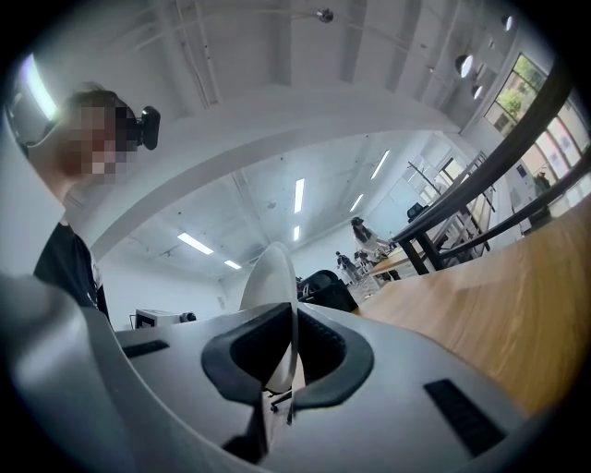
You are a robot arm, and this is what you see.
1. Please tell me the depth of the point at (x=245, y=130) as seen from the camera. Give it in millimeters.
About 1088 millimeters.
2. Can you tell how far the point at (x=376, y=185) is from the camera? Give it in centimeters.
Somewhere near 544.5 centimeters.
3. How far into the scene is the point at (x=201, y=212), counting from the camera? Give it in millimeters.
Its depth is about 2895 millimeters.
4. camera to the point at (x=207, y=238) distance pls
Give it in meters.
The point at (x=207, y=238) sits about 3.579 meters away.
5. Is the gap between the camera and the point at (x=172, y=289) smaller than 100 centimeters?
No.
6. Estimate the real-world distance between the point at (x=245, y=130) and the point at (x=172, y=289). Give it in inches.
Straight line: 163.7 inches.
